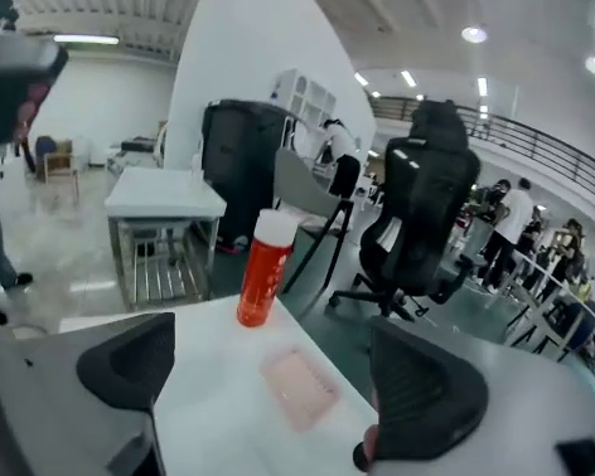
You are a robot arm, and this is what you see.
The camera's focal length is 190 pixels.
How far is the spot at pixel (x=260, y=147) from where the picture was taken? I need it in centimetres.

106.7

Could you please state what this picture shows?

The picture shows a gripper's view of a white tabletop holding a red cylindrical container with a white top and a flat pale pink item, with a busy indoor workspace behind it.

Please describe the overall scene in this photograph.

The photograph shows a large, brightly lit indoor space viewed past the dark-padded jaws of a gripper, with a white tabletop in the foreground. Chairs, a small white table and a large dark bin stand beyond it. Several people are visible in the background, and a railing runs along an upper level.

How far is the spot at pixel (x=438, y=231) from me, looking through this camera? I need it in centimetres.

69.9

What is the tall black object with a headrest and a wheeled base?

An office chair.

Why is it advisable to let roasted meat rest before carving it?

Resting allows the juices to redistribute, so that less liquid is lost when the meat is cut.

